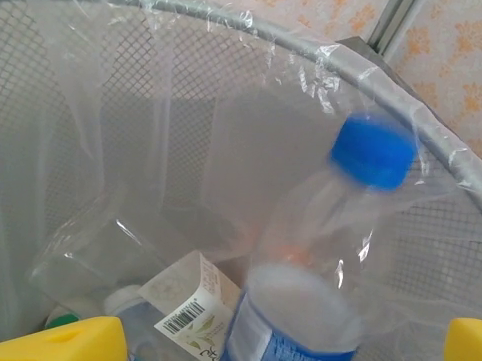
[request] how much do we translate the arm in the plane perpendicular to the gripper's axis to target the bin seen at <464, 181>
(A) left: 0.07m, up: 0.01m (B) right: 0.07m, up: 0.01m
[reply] (B) right: 0.07m, up: 0.01m
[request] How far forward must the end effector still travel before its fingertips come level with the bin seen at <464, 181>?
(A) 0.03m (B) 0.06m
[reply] (B) 0.06m
